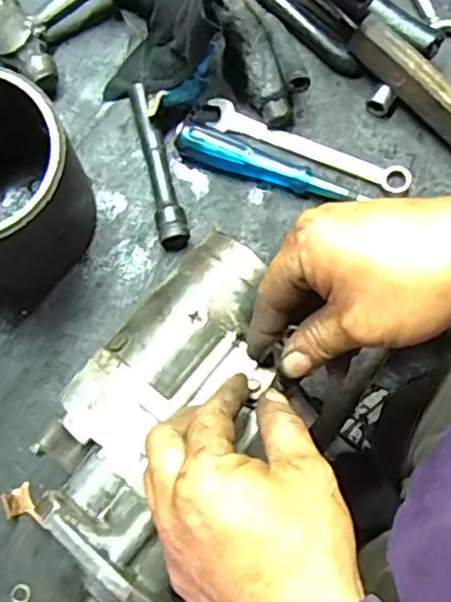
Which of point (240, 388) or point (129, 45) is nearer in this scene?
point (240, 388)

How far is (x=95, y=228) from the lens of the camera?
489 mm

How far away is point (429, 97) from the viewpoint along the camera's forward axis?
0.466 m

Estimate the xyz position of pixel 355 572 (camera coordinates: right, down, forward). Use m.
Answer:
(0.057, 0.118, 0.288)

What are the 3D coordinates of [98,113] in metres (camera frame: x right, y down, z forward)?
(-0.101, -0.149, 0.507)

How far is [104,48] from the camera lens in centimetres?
51.4

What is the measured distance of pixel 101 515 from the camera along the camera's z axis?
0.379 meters

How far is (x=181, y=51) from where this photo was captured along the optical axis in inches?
17.10

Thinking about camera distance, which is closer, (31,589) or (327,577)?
(327,577)

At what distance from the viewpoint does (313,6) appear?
0.511m

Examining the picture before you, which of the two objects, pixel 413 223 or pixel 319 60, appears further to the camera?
pixel 319 60

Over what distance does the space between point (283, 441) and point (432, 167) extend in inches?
10.93

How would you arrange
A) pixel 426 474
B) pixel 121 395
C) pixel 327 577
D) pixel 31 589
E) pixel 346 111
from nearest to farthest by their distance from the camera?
pixel 327 577
pixel 426 474
pixel 121 395
pixel 31 589
pixel 346 111

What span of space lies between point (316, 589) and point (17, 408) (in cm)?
27.1

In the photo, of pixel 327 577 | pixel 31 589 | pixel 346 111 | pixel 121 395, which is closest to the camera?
pixel 327 577

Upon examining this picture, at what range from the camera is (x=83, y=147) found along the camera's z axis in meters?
0.499

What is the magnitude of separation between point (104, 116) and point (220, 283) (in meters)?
0.192

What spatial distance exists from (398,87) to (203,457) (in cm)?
32.6

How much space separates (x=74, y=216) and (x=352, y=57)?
25.0 cm

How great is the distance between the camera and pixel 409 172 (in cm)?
48.8

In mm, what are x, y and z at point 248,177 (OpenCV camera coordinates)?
(17, -96, 494)

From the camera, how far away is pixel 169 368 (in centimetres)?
39.8

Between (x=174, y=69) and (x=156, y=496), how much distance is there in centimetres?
28.9
